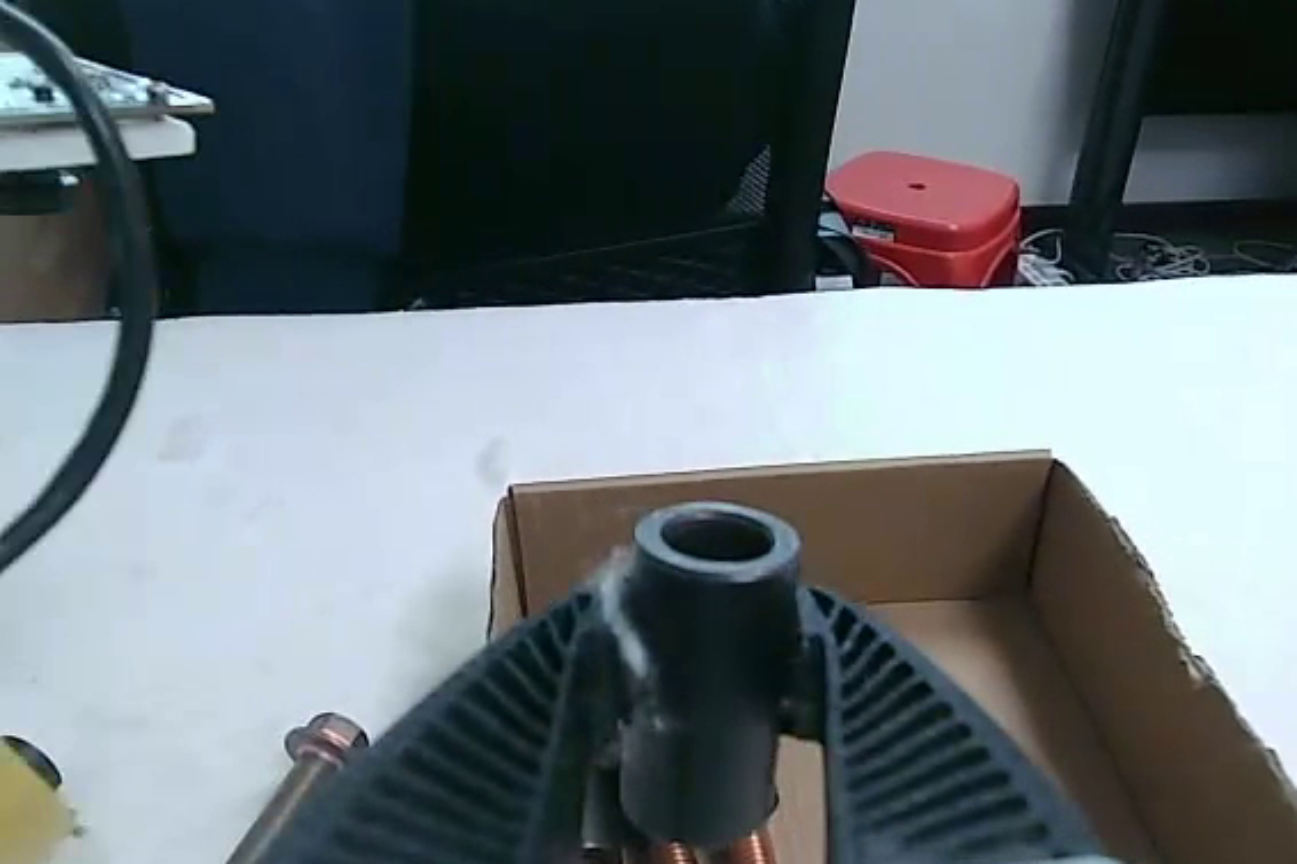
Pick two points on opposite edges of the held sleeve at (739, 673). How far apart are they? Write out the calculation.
Physical size ≈ 2.1 cm
Endpoints: (631, 682), (804, 668)
Size in pixels = √((804 - 631)² + (682 - 668)²) = 174 px
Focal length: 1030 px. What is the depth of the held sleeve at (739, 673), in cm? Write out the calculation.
Depth = focal length × physical size / size in pixels = 1030 × 2.1 / 174 = 12.4 cm
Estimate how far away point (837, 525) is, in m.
0.28
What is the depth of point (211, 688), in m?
0.27
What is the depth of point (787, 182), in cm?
65.1
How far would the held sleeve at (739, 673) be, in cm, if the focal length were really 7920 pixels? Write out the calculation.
Depth = focal length × physical size / size in pixels = 7920 × 2.1 / 174 = 95.6 cm
